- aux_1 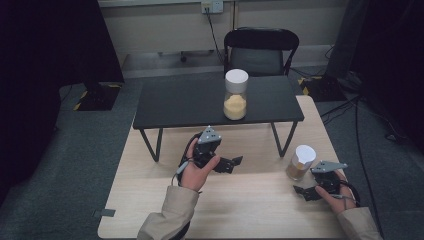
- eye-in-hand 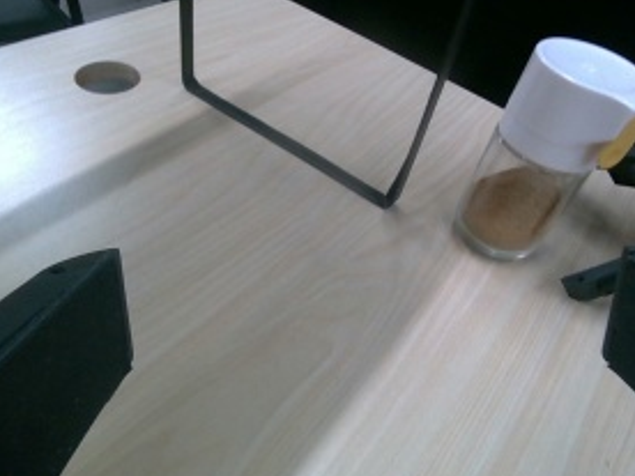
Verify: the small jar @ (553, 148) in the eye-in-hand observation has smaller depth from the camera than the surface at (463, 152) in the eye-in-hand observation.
Yes
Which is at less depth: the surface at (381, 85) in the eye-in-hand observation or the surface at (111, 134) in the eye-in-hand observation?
The surface at (111, 134) in the eye-in-hand observation
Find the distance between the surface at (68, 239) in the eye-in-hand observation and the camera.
26.3 cm
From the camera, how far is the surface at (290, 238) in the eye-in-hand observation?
29.4 cm
